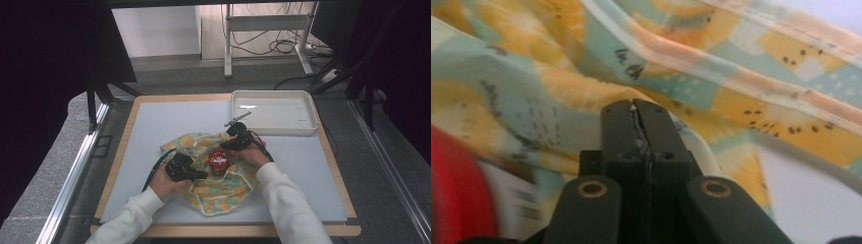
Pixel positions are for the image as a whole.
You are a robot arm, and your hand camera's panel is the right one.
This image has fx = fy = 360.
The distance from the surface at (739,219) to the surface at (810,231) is 7.3 centimetres.
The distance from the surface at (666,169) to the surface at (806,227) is 7.2 centimetres.
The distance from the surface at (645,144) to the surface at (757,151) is 4.1 centimetres.
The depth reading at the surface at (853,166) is 11.4 centimetres.
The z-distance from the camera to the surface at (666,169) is 7.7 centimetres.
